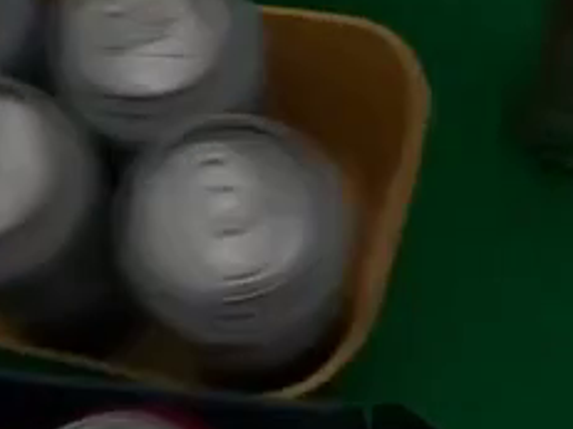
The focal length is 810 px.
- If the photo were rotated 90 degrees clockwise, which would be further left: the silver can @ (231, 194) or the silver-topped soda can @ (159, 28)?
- the silver can
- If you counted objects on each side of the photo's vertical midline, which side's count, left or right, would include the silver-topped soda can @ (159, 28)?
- left
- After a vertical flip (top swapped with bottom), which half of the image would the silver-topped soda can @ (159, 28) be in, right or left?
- left
